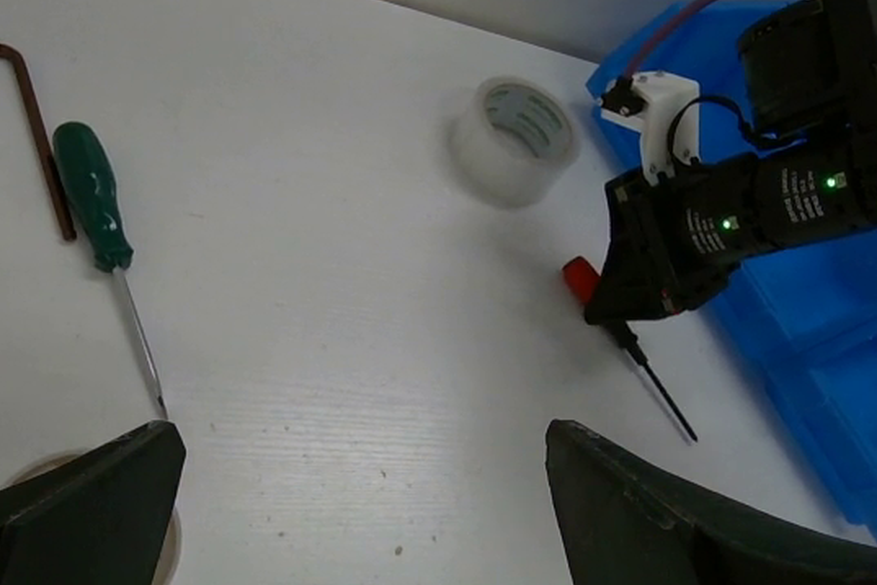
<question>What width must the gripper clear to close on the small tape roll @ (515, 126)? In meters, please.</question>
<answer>Roughly 0.087 m.</answer>
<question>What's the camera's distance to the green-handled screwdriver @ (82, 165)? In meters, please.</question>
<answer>Roughly 0.380 m.</answer>
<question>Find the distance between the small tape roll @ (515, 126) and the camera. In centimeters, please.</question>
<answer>Roughly 55.6 cm.</answer>
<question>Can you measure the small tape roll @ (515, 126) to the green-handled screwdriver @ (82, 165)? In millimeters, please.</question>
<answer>Roughly 355 mm.</answer>
